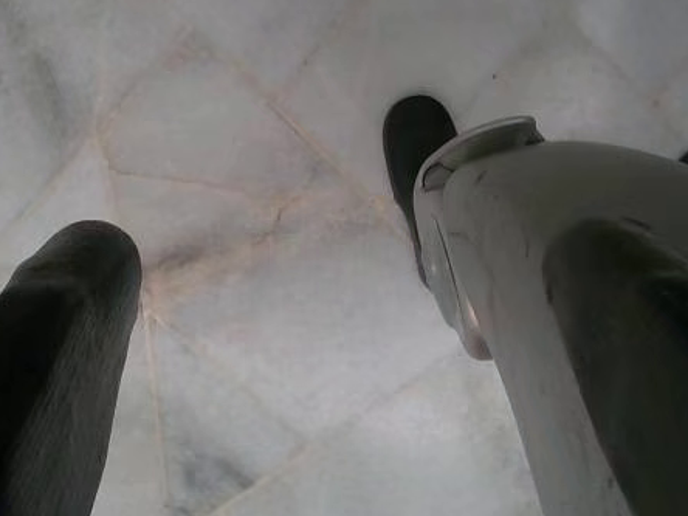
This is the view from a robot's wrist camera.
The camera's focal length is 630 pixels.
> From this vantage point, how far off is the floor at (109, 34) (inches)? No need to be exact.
Around 21 in
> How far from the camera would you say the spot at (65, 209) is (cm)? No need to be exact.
Around 58 cm
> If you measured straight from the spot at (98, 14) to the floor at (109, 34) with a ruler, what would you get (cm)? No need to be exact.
Around 2 cm
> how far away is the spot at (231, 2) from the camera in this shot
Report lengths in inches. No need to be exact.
Around 21 in
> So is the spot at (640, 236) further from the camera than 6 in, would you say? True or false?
False
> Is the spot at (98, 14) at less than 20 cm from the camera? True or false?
False
